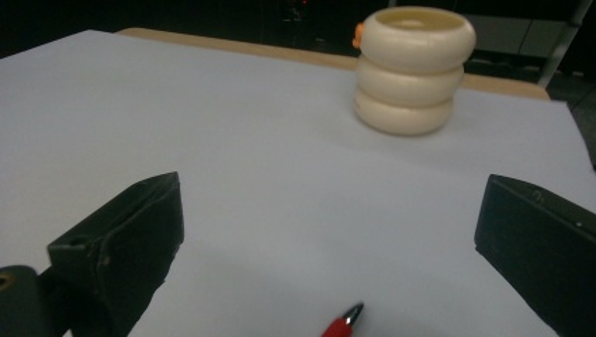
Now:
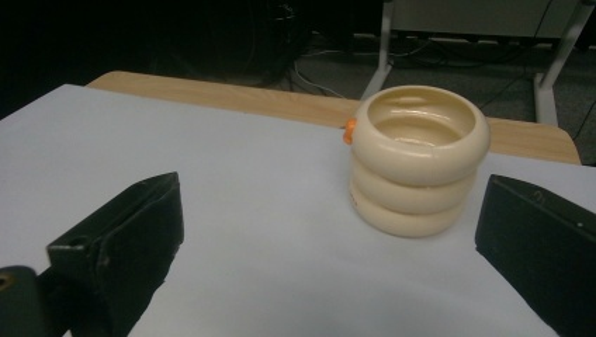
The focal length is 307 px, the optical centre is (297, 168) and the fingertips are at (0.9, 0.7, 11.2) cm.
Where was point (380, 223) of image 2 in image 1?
[381, 123]
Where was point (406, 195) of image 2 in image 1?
[405, 85]
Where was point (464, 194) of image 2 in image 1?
[453, 90]
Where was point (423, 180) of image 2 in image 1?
[419, 64]
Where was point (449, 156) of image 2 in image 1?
[441, 43]
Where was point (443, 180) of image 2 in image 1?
[436, 67]
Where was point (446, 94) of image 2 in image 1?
[439, 15]
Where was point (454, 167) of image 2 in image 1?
[445, 52]
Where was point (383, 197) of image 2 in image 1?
[384, 90]
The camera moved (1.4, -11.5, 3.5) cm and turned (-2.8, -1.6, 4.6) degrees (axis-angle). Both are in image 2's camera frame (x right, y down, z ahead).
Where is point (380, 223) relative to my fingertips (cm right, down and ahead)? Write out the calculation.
In image 1: (381, 123)
Lens distortion: small
With the camera's turn undone = (381, 123) rotated by (2.8, 1.6, -4.6) degrees = (387, 100)
Shift in y = 100 - 223 = -123 px
Pixels from centre = 100 - 168 = -68 px
Depth = (focal length * move down - pixels from centre * move ahead) / shift = (307 * (-11.5) - (-68) * 3.5) / (-123) = (-3530.5 - (-238)) / (-123) = -3292.5 / (-123) = 26.8 cm
Right of the camera = (x - centre x) * depth / focal length = (380 - 297) * 26.8 / 307 = 7.2 cm
Down from the camera = (y - centre y) * depth / focal length = (223 - 168) * 26.8 / 307 = 4.8 cm
From the fingertips = (right, down, depth) - fingertips = (7.2, 4.8, 26.8) - (0.9, 0.7, 11.2) = (6.3, 4.1, 15.6) cm
Between the fingers? no
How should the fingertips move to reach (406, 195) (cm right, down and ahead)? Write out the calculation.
In image 1: (405, 85)
Lens distortion: small
With the camera's turn undone = (405, 85) rotated by (2.8, 1.6, -4.6) degrees = (409, 59)
Shift in y = 59 - 195 = -136 px
Pixels from centre = 59 - 168 = -109 px
Depth = (focal length * move down - pixels from centre * move ahead) / shift = (307 * (-11.5) - (-109) * 3.5) / (-136) = (-3530.5 - (-381.5)) / (-136) = -3149 / (-136) = 23.2 cm
Right of the camera = (x - centre x) * depth / focal length = (406 - 297) * 23.2 / 307 = 8.2 cm
Down from the camera = (y - centre y) * depth / focal length = (195 - 168) * 23.2 / 307 = 2.0 cm
From the fingertips = (right, down, depth) - fingertips = (8.2, 2.0, 23.2) - (0.9, 0.7, 11.2) = (7.3, 1.3, 12.0) cm
Between the fingers? no
